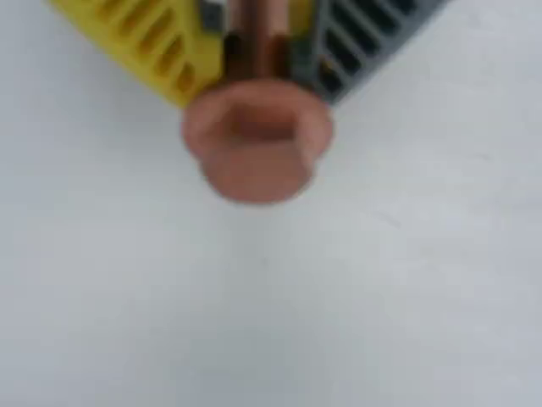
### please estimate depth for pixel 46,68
The camera is 217 mm from pixel 46,68.

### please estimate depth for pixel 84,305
The camera is 168 mm from pixel 84,305.

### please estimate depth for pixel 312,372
The camera is 164 mm from pixel 312,372.

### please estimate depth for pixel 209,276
The camera is 178 mm from pixel 209,276.

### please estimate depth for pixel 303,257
The camera is 185 mm from pixel 303,257.

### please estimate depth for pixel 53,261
The camera is 175 mm from pixel 53,261.

